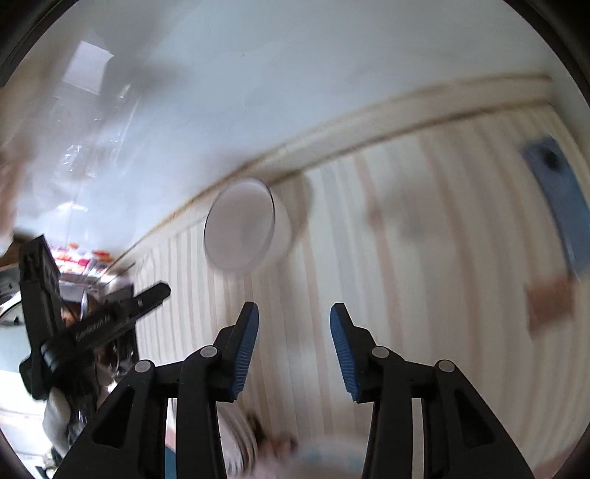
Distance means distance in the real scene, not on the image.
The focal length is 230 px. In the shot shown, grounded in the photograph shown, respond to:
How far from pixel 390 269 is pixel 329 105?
17.0 centimetres

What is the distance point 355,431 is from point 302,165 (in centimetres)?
31.8

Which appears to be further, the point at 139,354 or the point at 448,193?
the point at 139,354

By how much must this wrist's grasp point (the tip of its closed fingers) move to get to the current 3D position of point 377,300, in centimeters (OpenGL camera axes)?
(7.9, -1.1, -7.6)

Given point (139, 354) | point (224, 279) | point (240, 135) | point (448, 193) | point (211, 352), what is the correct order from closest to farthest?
point (211, 352)
point (448, 193)
point (240, 135)
point (224, 279)
point (139, 354)

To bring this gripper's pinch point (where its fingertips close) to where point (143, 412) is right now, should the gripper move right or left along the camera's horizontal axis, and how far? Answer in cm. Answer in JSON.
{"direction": "left", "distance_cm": 4.5}

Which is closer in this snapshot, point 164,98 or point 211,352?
point 211,352

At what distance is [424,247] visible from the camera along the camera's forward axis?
0.19 m

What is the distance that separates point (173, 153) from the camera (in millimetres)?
214

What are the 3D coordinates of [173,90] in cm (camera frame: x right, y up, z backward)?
(-10.0, 13.4, -13.5)

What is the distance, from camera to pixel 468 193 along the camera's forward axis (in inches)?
6.61

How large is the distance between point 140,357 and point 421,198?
0.70 meters

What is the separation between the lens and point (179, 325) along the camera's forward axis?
37.0 centimetres

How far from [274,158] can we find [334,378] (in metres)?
0.25

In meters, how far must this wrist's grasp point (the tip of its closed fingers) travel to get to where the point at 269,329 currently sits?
0.15

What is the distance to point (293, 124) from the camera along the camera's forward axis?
0.21 m

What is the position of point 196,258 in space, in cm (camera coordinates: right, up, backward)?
(-16.4, -1.3, -36.2)

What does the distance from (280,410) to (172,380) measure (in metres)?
0.24

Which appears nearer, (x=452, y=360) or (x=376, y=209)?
(x=452, y=360)

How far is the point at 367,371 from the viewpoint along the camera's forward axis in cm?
6.9

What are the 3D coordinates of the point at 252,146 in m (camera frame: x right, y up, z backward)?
(-0.046, 0.117, -0.233)

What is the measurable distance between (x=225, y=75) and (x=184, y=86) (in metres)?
0.04

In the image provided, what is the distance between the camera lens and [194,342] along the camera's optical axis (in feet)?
1.12

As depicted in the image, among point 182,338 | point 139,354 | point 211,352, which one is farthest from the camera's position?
point 139,354

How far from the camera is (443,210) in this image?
0.596 feet

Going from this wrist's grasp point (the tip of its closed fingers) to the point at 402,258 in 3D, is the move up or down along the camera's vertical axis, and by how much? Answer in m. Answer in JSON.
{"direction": "up", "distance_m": 0.029}

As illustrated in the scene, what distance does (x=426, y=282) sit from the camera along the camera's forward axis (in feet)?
0.60
